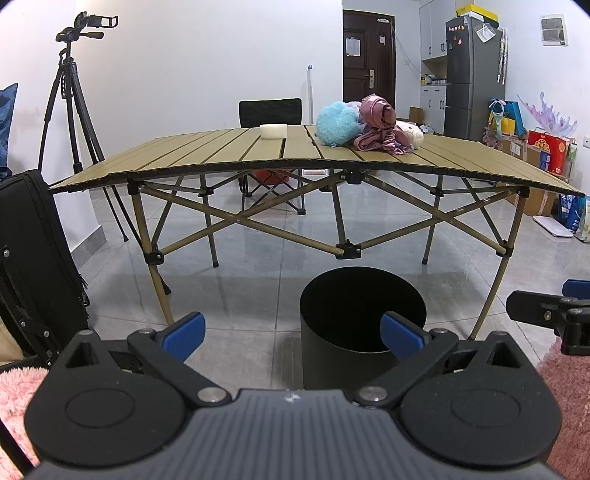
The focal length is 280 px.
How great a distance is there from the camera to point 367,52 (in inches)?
133.85

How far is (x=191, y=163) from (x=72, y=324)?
0.587 metres

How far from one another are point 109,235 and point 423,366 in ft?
5.344

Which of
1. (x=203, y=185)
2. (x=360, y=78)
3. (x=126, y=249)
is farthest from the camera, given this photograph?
(x=360, y=78)

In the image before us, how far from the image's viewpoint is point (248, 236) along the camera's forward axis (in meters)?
1.231

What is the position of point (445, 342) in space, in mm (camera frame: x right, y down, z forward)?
(53, 33, 83)

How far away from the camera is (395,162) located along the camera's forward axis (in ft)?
1.207

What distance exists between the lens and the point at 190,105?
1.817 metres

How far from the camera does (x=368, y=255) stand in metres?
1.075

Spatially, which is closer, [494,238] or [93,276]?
[93,276]

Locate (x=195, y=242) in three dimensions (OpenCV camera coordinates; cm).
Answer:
(-44.3, -2.0, 118.1)

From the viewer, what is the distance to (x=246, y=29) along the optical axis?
5.009 ft

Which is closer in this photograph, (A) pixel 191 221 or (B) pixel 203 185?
(B) pixel 203 185

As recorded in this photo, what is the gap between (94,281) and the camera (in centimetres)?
92.5

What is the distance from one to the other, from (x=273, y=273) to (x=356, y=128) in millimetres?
651

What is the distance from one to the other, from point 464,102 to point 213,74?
250.5cm

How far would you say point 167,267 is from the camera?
1.021 m

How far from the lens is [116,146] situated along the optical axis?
6.389 ft

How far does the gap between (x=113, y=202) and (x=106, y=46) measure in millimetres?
1427

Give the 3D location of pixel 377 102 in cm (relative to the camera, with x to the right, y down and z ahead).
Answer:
(12.8, -22.2, 37.0)

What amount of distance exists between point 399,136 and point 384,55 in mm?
4290

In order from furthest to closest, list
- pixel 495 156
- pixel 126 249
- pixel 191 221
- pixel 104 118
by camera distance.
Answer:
pixel 104 118 > pixel 191 221 > pixel 126 249 > pixel 495 156

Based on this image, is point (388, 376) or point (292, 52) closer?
point (388, 376)
